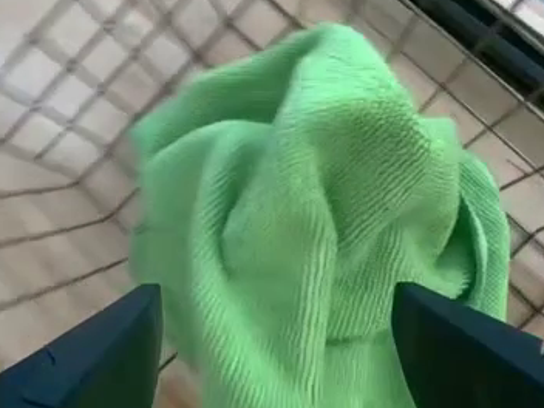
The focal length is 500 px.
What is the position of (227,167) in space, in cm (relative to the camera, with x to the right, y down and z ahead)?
(-1.6, -1.3, 17.6)

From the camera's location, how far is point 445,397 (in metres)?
0.086

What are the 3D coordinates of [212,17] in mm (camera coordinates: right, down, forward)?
(-35, -107, 290)

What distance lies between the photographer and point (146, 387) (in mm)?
88

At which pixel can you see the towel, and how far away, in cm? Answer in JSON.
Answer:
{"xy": [320, 234], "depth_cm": 15.9}

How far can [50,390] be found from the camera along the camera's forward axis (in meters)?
0.059

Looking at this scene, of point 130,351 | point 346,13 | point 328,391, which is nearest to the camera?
point 130,351

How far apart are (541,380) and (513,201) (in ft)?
0.736

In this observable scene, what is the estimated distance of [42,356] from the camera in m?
0.068

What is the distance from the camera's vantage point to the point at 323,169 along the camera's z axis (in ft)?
0.517

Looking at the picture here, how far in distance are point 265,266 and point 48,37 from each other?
0.224 meters

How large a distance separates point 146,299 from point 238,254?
0.077 meters

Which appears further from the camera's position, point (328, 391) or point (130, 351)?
point (328, 391)

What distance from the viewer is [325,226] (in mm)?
160

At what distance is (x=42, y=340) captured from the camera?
28.6 cm

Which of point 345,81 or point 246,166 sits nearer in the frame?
point 345,81

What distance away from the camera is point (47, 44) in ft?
0.977

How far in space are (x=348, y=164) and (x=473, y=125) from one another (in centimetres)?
14.6
